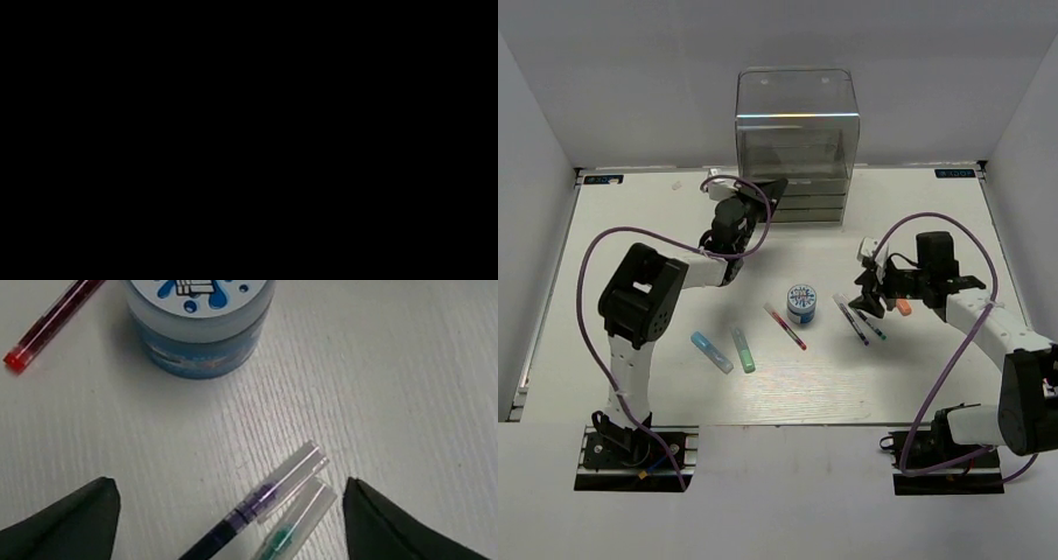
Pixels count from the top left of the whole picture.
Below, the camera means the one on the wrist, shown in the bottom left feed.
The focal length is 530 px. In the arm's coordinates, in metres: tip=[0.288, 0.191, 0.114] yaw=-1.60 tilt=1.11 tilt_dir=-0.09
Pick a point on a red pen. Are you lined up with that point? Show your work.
Red pen: at (62, 309)
Going straight down, the gripper lands at: (213, 516)
Gap right in the picture ≈ -0.076 m
Gap up in the picture ≈ 0.098 m
Picture right, in the arm's axes = (cos(yaw), sin(yaw)) = (cos(-1.60), sin(-1.60)) = (-0.029, -1.000)
Picture up, in the arm's axes = (-sin(yaw), cos(yaw)) = (1.000, -0.029)
Move = gap right × picture right + gap up × picture up = -0.076 × (-0.029, -1.000) + 0.098 × (1.000, -0.029) = (0.100, 0.073) m
Goal = tip + move = (0.288, 0.191) + (0.100, 0.073) = (0.388, 0.264) m
Distance to move = √(0.100² + 0.073²) = 0.124 m
Lined up (within 0.02 m)? 0.124 ≥ 0.02, so no
